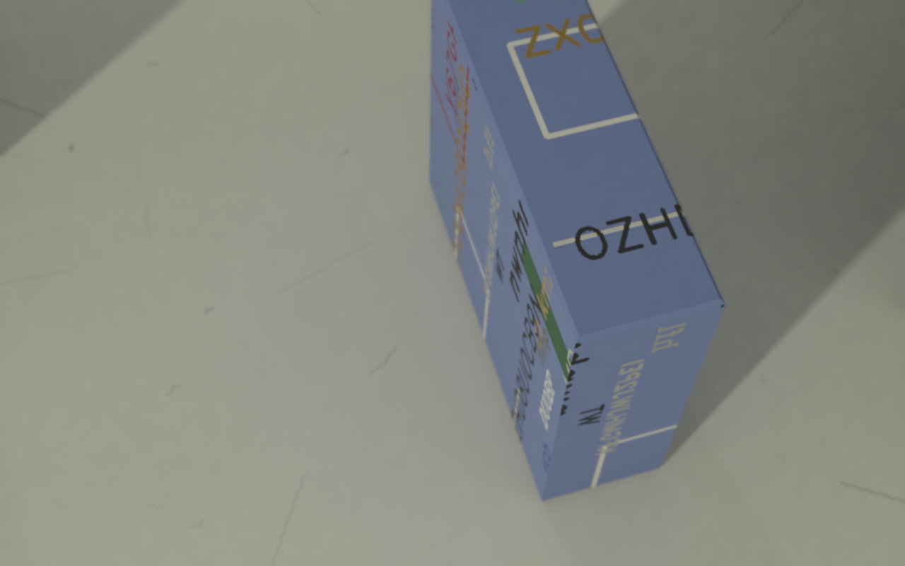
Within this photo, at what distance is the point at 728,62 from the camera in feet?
1.13

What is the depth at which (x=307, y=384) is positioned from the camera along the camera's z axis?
298 mm

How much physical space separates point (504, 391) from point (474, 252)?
0.101ft

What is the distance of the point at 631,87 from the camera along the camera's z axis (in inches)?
13.39

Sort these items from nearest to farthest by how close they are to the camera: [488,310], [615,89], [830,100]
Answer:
[615,89]
[488,310]
[830,100]

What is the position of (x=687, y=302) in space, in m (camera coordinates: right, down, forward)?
(0.039, 0.003, 0.226)

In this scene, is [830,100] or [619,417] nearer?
[619,417]

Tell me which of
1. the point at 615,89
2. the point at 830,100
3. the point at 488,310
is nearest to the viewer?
the point at 615,89

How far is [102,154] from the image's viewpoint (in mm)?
327

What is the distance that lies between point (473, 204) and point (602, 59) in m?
0.04

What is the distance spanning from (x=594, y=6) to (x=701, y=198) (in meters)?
0.06

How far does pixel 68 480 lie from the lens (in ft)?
0.94

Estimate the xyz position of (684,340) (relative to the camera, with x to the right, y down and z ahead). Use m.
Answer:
(0.040, 0.010, 0.235)

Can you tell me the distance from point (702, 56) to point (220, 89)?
0.396ft

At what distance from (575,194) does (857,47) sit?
145 mm

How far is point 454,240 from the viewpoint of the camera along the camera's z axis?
0.31 metres

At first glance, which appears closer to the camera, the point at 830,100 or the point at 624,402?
the point at 624,402

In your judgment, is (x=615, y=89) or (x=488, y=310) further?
(x=488, y=310)

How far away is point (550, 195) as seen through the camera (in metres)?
0.24

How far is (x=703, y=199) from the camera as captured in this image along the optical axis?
32.4 centimetres

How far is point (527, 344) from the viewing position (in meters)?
0.26

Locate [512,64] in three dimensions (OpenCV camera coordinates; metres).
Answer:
(0.011, -0.040, 0.250)

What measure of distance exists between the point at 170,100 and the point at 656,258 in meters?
0.15
